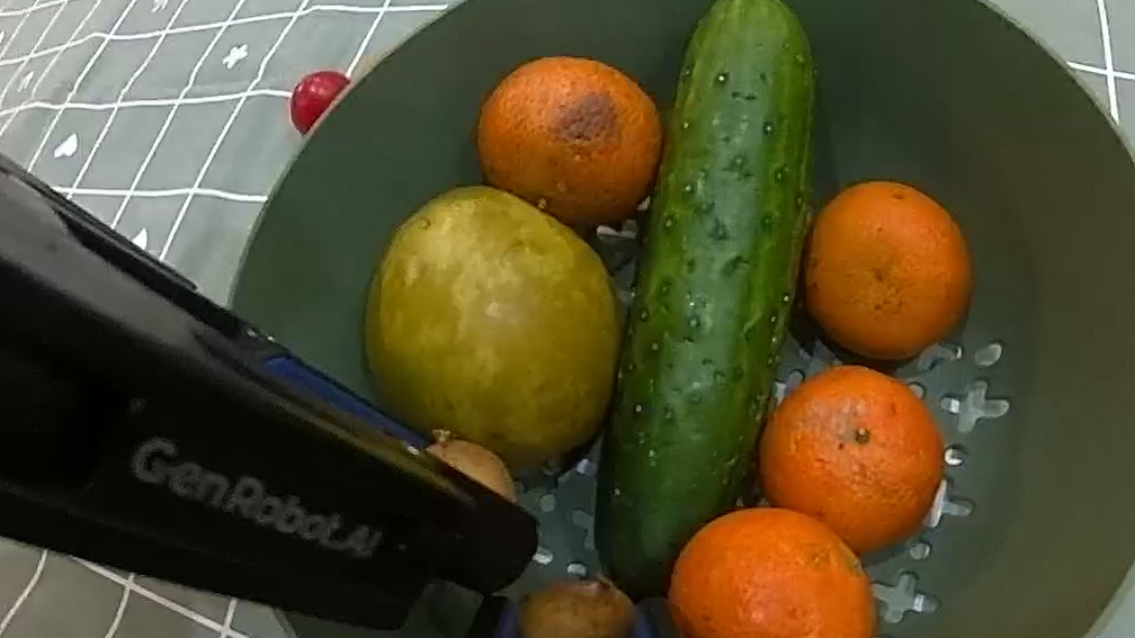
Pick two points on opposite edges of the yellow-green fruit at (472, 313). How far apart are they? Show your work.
True size ~ 6.0 cm
Edge pixels: (376, 272), (613, 375)
Size in pixels = sqrt((613 - 376)**2 + (375 - 272)**2) = 258 px
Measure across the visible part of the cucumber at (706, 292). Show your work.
True size ~ 3.6 cm
Edge pixels: (636, 279), (789, 309)
Size in pixels = sqrt((789 - 636)**2 + (309 - 279)**2) = 156 px
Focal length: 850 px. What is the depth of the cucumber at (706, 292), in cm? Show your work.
Depth = focal length * true size / size in pixels = 850 * 3.6 / 156 = 19.6 cm
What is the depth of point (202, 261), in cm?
29.3
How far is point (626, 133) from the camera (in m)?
0.191
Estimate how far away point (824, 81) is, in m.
0.195
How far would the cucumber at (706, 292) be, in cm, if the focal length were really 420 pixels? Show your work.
Depth = focal length * true size / size in pixels = 420 * 3.6 / 156 = 9.7 cm
